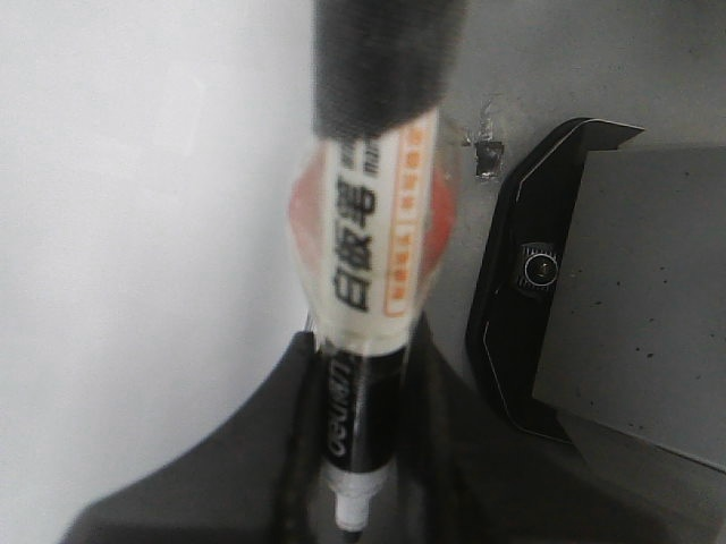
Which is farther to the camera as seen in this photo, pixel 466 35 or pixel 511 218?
pixel 466 35

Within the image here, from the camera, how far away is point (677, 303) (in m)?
0.582

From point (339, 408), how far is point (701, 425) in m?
0.531

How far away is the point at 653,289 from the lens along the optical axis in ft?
2.034

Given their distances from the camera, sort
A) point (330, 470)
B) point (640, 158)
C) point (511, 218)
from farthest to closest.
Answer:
point (511, 218) > point (640, 158) > point (330, 470)

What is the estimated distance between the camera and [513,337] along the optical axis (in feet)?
2.916

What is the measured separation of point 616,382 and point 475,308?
0.360m

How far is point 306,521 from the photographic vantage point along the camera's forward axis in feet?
0.245

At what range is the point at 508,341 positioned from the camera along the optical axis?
0.893m

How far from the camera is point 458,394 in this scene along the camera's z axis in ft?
0.309

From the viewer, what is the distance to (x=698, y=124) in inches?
38.66

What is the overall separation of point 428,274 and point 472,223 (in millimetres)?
907

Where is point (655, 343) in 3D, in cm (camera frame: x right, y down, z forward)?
(31.1, 10.4, 59.9)

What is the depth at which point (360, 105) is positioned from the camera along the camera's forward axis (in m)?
0.084

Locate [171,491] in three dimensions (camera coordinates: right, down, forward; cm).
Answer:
(-2.2, 2.8, 6.5)

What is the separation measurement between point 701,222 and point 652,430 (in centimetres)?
21.9

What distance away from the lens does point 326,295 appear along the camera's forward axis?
10.2 cm

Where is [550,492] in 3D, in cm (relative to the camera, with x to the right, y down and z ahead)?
(2.3, 3.0, 6.8)

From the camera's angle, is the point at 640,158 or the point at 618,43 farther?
the point at 618,43

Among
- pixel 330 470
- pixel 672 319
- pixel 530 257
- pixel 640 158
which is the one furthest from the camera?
pixel 530 257

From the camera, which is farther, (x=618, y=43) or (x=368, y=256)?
(x=618, y=43)

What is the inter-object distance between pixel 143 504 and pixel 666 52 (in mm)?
1148
